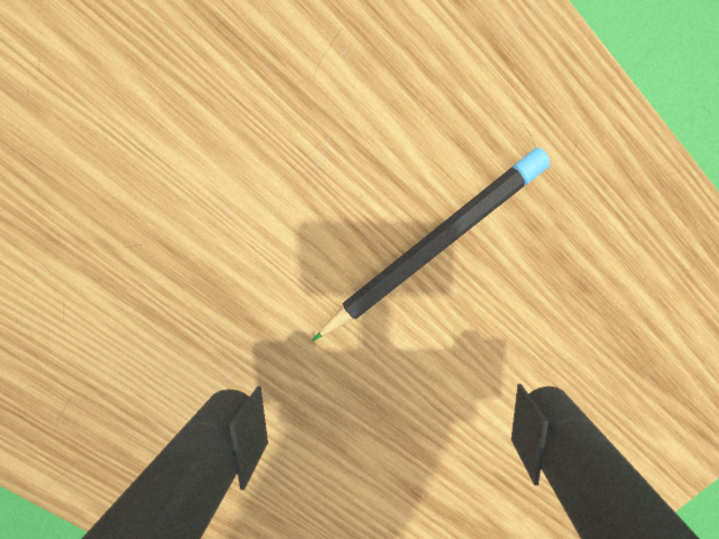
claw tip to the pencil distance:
9 cm
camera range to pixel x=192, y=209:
16 cm
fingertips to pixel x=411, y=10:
Right by 1 cm, then up by 13 cm, then forward by 9 cm
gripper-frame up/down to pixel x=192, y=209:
Up by 5 cm
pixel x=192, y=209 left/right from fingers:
Left by 9 cm
